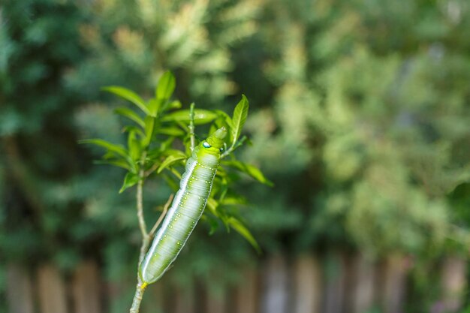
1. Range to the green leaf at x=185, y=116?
291 millimetres
